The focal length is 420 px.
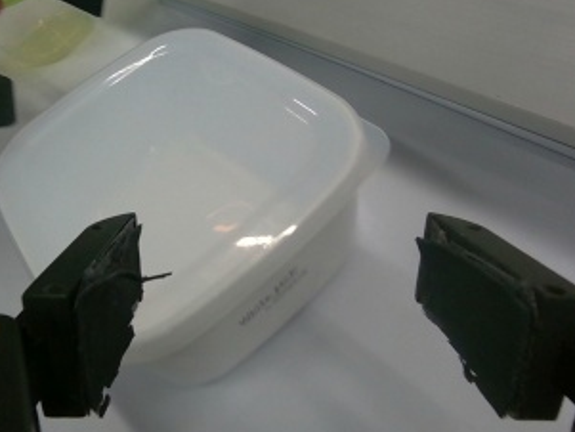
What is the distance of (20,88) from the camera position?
0.975 feet

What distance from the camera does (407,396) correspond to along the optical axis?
0.494 feet

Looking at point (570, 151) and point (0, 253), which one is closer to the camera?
point (570, 151)

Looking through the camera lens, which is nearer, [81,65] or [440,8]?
[440,8]

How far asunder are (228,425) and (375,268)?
0.085 m

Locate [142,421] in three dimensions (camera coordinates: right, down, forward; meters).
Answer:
(-0.057, 0.081, 0.158)

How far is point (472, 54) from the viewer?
0.210 m

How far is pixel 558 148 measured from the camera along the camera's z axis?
7.40 inches

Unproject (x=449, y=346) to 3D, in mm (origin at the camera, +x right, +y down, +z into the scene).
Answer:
(58, 48, 157)

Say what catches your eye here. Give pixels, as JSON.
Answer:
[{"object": "container", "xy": [186, 169]}]

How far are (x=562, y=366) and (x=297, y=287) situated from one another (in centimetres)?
11.6

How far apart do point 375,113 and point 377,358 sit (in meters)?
0.125

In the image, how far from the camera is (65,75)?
29.6cm

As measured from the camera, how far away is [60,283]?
6.0cm

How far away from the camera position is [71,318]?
5.8 centimetres

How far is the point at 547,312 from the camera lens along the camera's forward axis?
0.214ft

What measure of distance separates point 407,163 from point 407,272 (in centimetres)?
5.6

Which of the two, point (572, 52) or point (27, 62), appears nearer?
point (572, 52)
